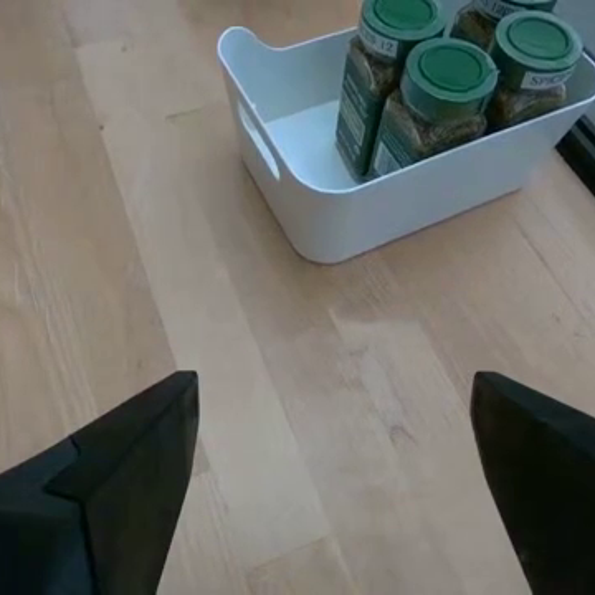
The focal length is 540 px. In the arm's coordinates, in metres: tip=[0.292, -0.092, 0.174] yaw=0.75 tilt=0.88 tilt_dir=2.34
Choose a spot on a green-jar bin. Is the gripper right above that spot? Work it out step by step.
Green-jar bin: pixel (417, 166)
Spot straight below the gripper: (315, 516)
Offset right in the image ~ 0.053 m
Offset up in the image ~ 0.153 m
Image right, in the arm's axes = (cos(yaw), sin(yaw)) = (cos(0.75), sin(0.75)) = (0.732, 0.682)
Image up, in the arm's axes = (-sin(yaw), cos(yaw)) = (-0.682, 0.732)
Move = offset right * image right + offset up * image up = 0.053 * (0.732, 0.682) + 0.153 * (-0.682, 0.732) = (-0.066, 0.148) m
Goal = tip + move = (0.292, -0.092) + (-0.066, 0.148) = (0.226, 0.056) m
Distance to move = sqrt((-0.066)**2 + 0.148**2) = 0.162 m
Lined up (within 0.02 m)? 0.162 >= 0.02, so no
